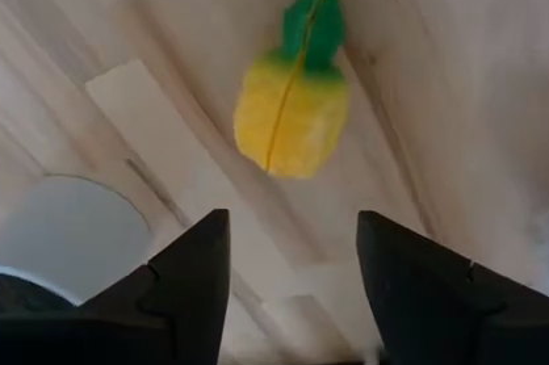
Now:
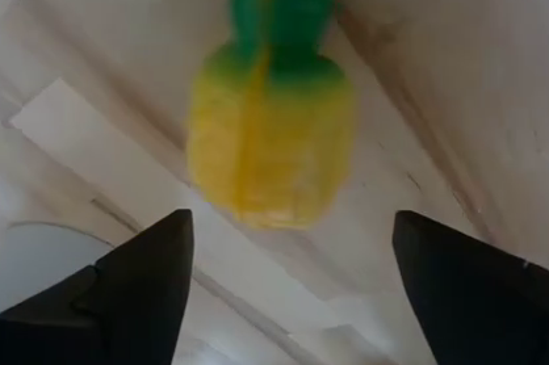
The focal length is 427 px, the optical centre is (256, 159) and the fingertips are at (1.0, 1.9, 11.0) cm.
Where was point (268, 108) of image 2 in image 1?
[297, 94]
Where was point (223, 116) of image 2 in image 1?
[269, 92]
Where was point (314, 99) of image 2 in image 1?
[325, 92]
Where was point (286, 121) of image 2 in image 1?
[309, 102]
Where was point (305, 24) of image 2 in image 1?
[328, 42]
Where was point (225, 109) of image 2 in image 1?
[271, 88]
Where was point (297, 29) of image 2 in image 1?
[323, 45]
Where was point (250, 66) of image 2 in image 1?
[291, 64]
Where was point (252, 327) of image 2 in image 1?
[232, 294]
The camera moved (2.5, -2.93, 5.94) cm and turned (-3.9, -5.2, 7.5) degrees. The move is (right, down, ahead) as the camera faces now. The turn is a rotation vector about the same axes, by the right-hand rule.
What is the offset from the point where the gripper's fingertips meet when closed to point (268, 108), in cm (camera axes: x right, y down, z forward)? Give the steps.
Match in image 1: (297, 94)
Lens distortion: small
Corrected for the turn = (297, 94) rotated by (3.9, 5.2, -7.5) degrees = (326, 55)
Shift in x = 326 - 268 = 58 px
Pixels from centre = 326 - 256 = 70 px
Depth = (focal length · move right - pixels from centre · move ahead) / shift = (427 · 2.5 - 70 · 5.94) / 58 = (1067.5 - 415.8) / 58 = 651.7 / 58 = 11.2 cm
Right of the camera = (x - centre x) · depth / focal length = (268 - 256) · 11.2 / 427 = 0.3 cm
Down from the camera = (y - centre y) · depth / focal length = (108 - 159) · 11.2 / 427 = -1.3 cm
From the fingertips = (right, down, depth) - fingertips = (0.3, -1.3, 11.2) - (1.0, 1.9, 11.0) = (-0.7, -3.2, 0.2) cm
Is that point where the fingertips would close? no
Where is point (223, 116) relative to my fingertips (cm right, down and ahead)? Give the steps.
Match in image 1: (269, 92)
Lens distortion: small
Corrected for the turn = (269, 92) rotated by (3.9, 5.2, -7.5) degrees = (297, 58)
Shift in x = 297 - 223 = 74 px
Pixels from centre = 297 - 256 = 41 px
Depth = (focal length · move right - pixels from centre · move ahead) / shift = (427 · 2.5 - 41 · 5.94) / 74 = (1067.5 - 243.54) / 74 = 823.96 / 74 = 11.1 cm
Right of the camera = (x - centre x) · depth / focal length = (223 - 256) · 11.1 / 427 = -0.9 cm
Down from the camera = (y - centre y) · depth / focal length = (116 - 159) · 11.1 / 427 = -1.1 cm
From the fingertips = (right, down, depth) - fingertips = (-0.9, -1.1, 11.1) - (1.0, 1.9, 11.0) = (-1.9, -3.0, 0.1) cm
Is that point where the fingertips would close? no
